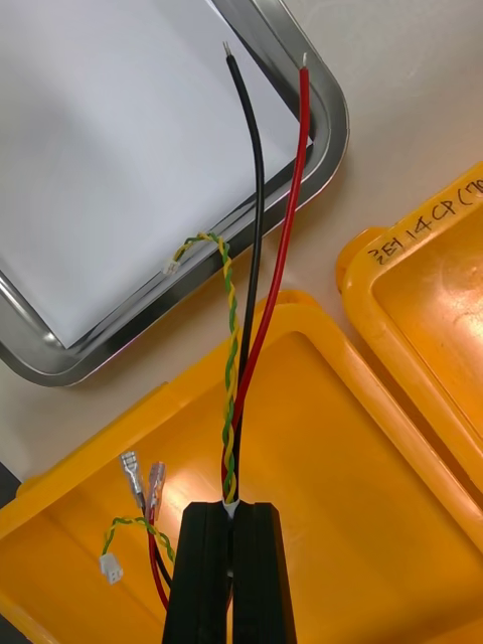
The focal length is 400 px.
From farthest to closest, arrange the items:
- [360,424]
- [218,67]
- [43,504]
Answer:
[360,424] > [43,504] > [218,67]

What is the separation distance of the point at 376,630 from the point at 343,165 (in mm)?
372

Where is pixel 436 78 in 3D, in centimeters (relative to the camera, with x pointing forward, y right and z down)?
(21.5, 11.1, -13.3)

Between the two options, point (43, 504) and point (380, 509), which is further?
point (380, 509)

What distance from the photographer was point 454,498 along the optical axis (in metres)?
0.215

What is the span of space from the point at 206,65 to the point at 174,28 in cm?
2.6

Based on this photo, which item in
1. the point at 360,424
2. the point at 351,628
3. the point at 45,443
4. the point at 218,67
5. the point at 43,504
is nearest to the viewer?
the point at 218,67

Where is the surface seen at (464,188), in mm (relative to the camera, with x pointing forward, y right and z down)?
(169, 99, -57)

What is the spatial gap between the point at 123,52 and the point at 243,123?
79mm

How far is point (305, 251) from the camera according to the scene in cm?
24.9

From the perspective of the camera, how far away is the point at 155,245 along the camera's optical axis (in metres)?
0.254

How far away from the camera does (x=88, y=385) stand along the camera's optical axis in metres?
0.293

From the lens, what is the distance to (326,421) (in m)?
0.279

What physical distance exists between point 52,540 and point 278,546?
30.7 cm

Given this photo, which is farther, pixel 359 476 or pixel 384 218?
pixel 359 476

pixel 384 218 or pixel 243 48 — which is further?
pixel 384 218

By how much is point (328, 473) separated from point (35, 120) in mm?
307

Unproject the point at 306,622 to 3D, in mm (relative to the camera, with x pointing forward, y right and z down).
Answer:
(338, 63, 259)

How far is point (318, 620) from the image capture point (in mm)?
336

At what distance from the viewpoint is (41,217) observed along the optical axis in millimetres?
257

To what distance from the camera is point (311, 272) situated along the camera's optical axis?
25.2 centimetres

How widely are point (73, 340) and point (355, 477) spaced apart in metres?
0.226

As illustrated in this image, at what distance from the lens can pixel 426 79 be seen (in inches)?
8.50
